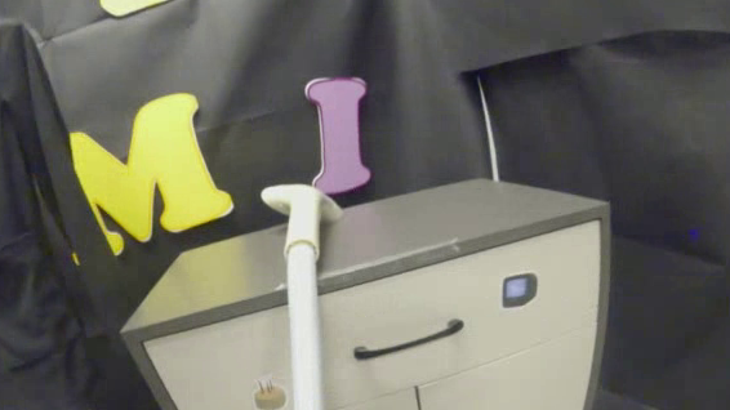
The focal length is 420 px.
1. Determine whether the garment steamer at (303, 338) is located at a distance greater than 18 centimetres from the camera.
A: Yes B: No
A
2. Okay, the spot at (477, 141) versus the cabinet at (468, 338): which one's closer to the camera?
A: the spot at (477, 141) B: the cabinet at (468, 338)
B
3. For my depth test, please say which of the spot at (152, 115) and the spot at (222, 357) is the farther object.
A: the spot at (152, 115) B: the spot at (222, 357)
A
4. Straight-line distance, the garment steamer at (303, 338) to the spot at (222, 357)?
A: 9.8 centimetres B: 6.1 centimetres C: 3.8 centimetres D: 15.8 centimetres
A
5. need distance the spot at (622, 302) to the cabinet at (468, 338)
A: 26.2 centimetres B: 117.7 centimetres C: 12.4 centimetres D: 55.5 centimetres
D
